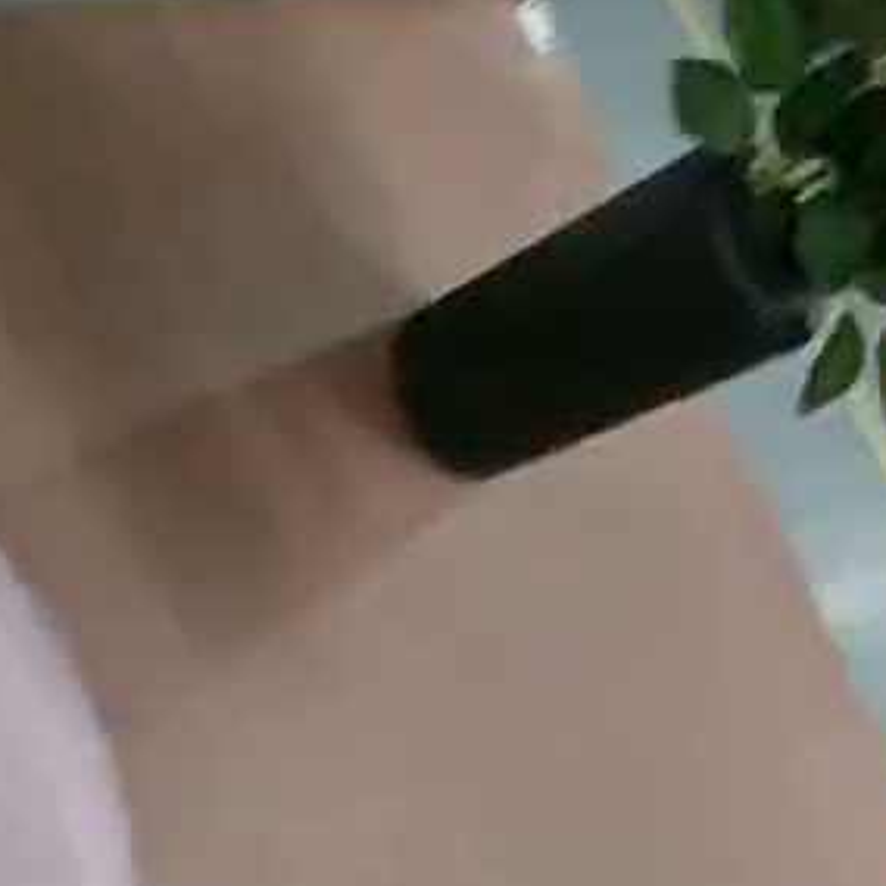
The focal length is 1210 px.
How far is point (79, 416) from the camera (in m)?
0.47
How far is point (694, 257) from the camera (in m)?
0.49
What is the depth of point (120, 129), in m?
0.52
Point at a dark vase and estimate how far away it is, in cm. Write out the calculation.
Location: (600, 316)
Edges: (545, 239), (642, 413)
Size in pixels = √((642 − 545)² + (413 − 239)²) = 199 px
Physical size ≈ 9.0 cm
Depth = focal length × physical size ÷ size in pixels = 1210 × 9.0 ÷ 199 = 54.7 cm
